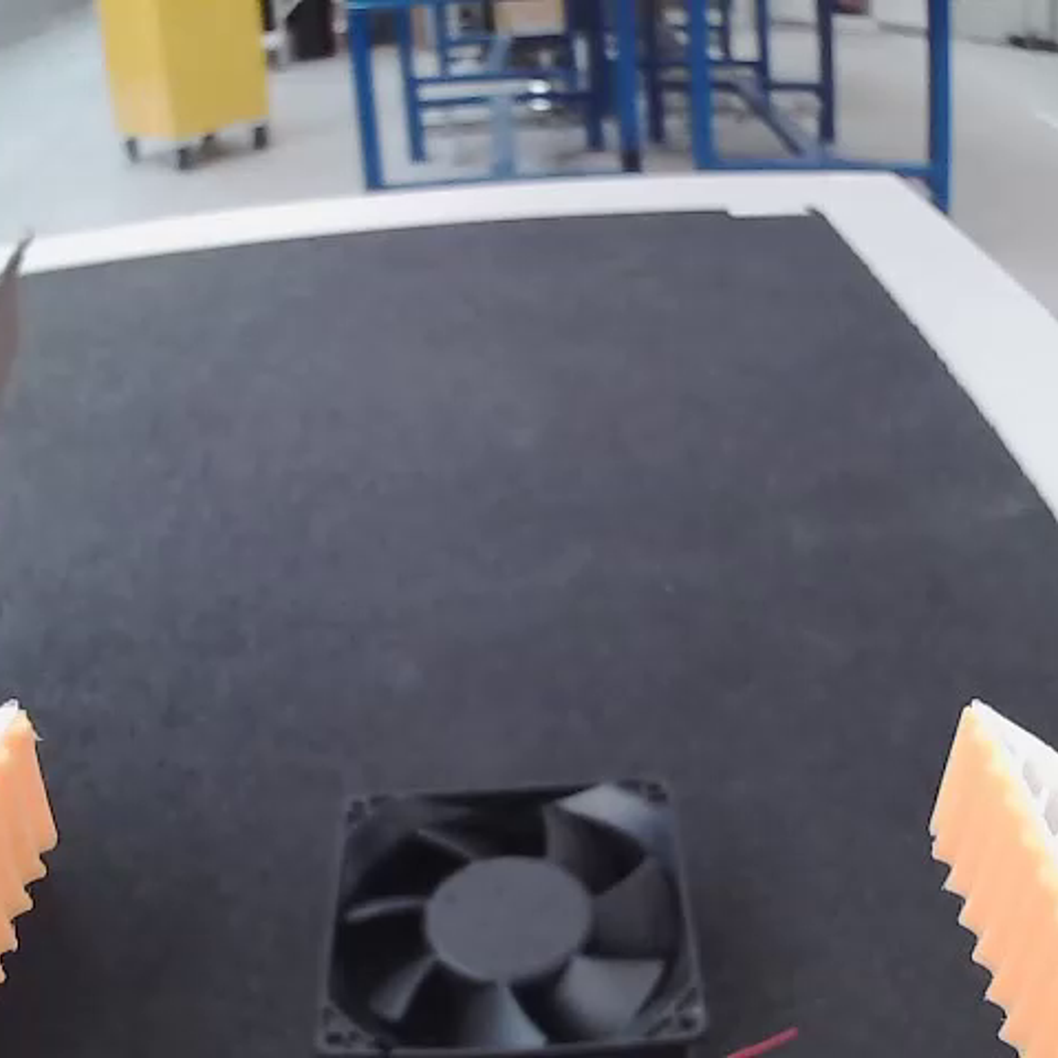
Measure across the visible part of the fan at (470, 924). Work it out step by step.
Actual span ≈ 9.2 cm
Endpoints: (333, 933), (685, 911)
Span in the image = √((685 - 333)² + (933 - 911)²) = 353 px
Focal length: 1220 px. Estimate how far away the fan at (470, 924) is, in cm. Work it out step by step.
Depth = focal length × actual span / span in the image = 1220 × 9.2 / 353 = 31.8 cm
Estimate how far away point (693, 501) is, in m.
0.53
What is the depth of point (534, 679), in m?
0.43
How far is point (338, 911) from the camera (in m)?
0.31
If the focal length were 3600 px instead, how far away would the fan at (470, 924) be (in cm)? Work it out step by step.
Depth = focal length × actual span / span in the image = 3600 × 9.2 / 353 = 93.8 cm
